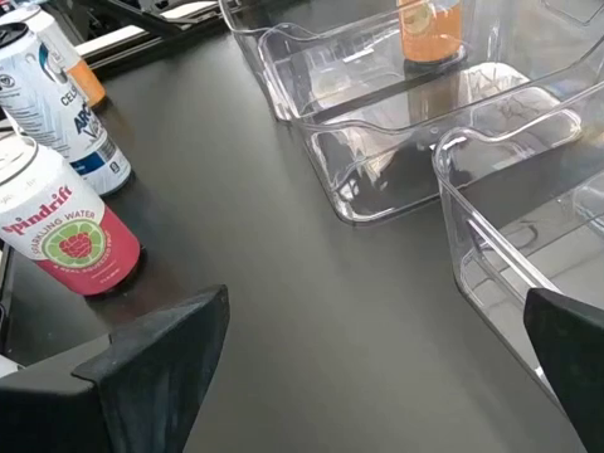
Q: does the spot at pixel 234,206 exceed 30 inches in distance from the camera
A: No.
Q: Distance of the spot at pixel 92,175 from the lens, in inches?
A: 16.6 inches, roughly.
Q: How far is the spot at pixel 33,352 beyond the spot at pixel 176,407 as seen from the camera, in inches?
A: 10.2 inches.
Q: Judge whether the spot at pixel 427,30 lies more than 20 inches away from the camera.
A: No.
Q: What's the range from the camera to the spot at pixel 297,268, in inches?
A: 12.6 inches or so.
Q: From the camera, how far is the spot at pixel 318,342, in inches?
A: Estimated at 10.9 inches.
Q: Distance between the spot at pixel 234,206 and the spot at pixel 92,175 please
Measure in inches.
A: Close to 6.0 inches.
